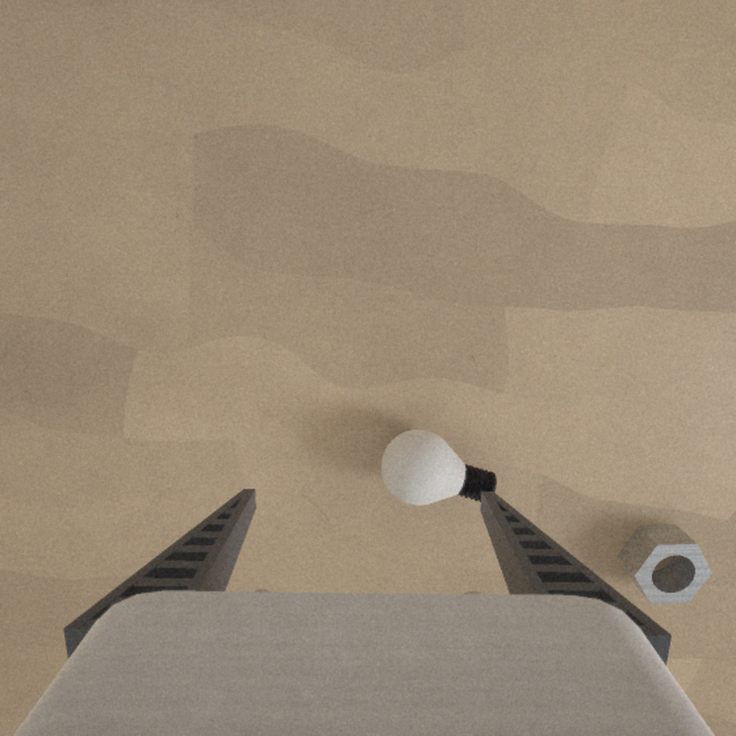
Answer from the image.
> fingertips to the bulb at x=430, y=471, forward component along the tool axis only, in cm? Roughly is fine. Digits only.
2
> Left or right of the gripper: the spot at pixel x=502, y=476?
right
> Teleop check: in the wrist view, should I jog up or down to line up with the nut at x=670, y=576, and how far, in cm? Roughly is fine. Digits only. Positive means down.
+5
